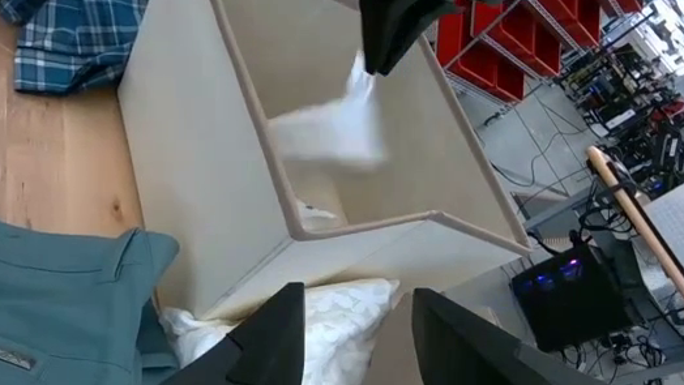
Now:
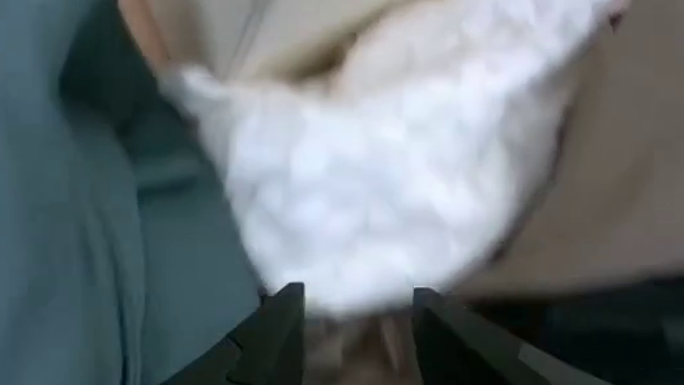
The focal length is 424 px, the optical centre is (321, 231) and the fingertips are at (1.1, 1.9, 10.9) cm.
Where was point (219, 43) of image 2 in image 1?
[201, 301]
